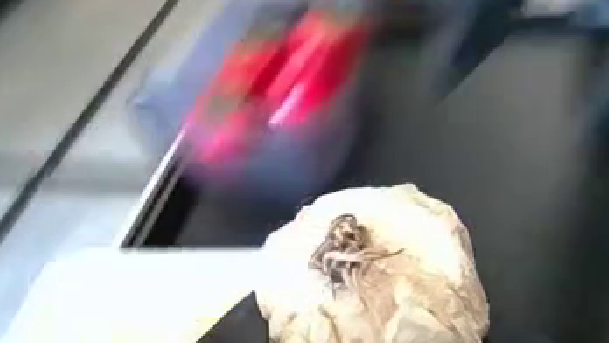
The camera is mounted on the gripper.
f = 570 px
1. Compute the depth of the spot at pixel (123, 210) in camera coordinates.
approximately 184.5 cm
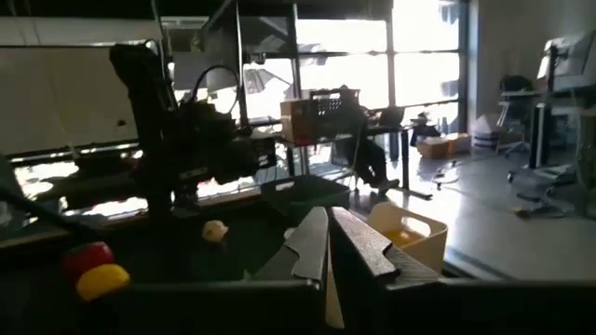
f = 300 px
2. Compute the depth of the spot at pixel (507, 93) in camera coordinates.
approximately 407.1 cm
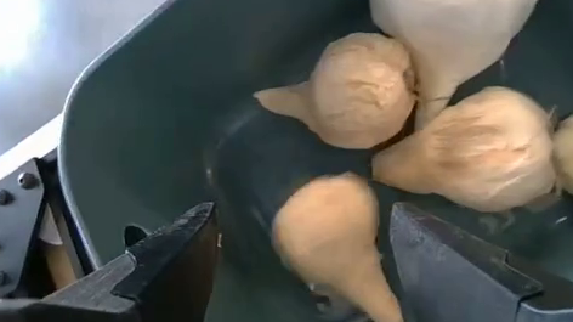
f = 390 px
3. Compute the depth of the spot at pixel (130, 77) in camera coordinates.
approximately 14.0 cm
